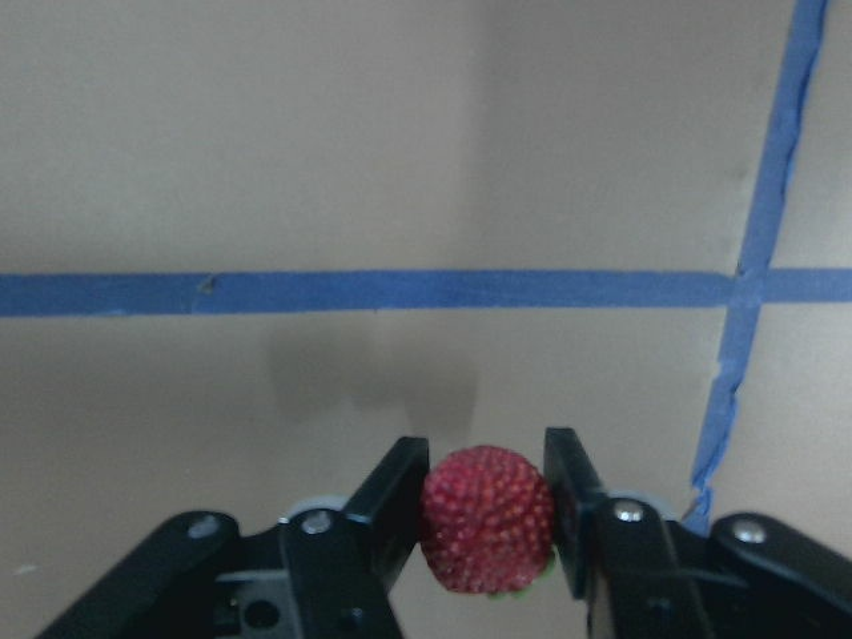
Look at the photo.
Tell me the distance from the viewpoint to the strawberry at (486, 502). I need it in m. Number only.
0.124
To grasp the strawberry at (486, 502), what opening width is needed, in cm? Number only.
2.7
